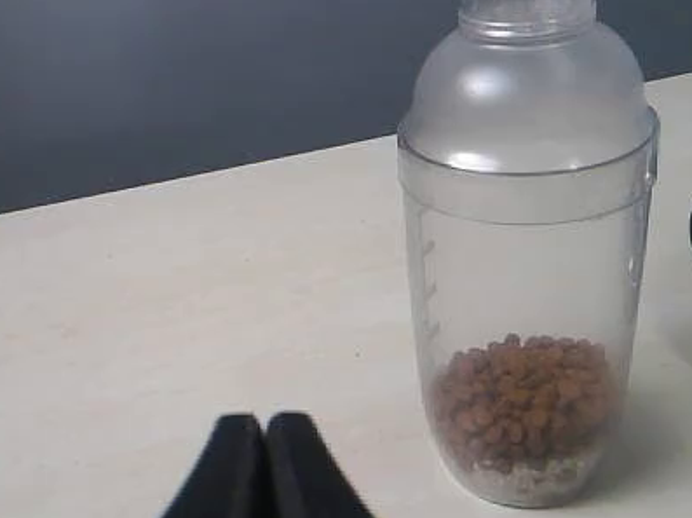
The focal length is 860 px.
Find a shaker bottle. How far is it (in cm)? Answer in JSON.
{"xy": [530, 220], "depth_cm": 27.8}
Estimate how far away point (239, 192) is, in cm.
65.4
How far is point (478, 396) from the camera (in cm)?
32.4
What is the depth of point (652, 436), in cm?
37.8
